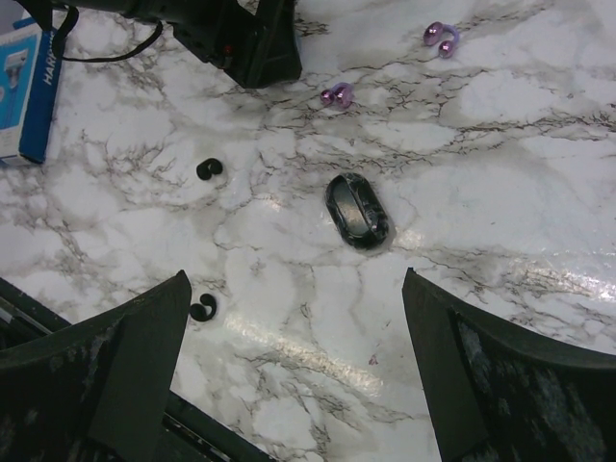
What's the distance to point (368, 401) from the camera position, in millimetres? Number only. 289
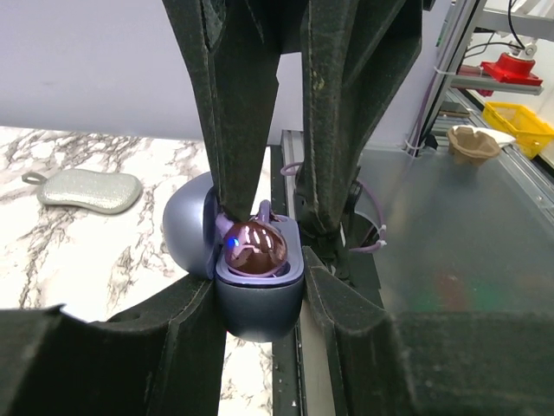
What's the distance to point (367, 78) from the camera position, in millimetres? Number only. 114
